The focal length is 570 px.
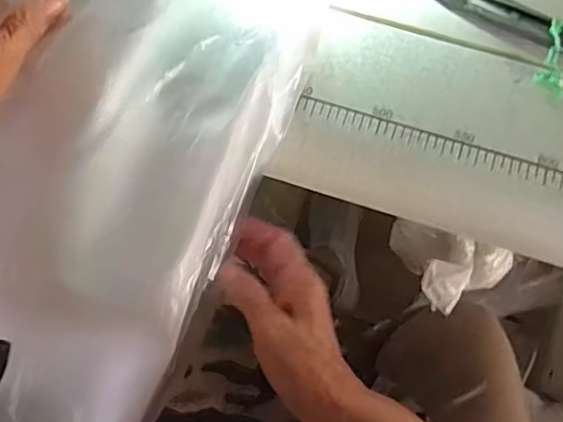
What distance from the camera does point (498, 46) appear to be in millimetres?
363

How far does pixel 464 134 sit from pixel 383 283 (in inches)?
23.14

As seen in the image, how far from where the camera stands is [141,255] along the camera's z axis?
31.2cm

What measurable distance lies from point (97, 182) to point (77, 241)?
0.036 meters

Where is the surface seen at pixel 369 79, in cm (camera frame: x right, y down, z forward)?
(5.3, -7.9, 35.6)

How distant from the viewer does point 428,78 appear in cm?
35.9

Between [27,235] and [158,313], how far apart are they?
9.1cm

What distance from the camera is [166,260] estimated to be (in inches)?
12.21

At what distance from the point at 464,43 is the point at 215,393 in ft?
1.062

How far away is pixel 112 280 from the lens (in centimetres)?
31.3

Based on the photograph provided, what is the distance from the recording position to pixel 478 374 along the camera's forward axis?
509mm

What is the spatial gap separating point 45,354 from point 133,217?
9.7 cm

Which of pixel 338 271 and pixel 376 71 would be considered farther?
pixel 338 271

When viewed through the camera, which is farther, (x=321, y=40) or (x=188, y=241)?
(x=321, y=40)

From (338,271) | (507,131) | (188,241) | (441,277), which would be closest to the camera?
(188,241)

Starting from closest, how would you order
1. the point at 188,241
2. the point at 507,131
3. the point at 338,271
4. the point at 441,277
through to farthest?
1. the point at 188,241
2. the point at 507,131
3. the point at 441,277
4. the point at 338,271

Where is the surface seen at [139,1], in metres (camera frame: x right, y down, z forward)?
(-0.086, -0.125, 0.349)

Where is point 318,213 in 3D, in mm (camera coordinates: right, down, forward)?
(57, 5, 895)

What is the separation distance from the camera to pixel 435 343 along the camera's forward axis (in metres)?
0.545

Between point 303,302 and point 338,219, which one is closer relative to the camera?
point 303,302

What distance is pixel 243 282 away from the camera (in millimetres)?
351

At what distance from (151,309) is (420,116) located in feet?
0.642

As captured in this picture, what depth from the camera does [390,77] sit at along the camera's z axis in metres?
0.357
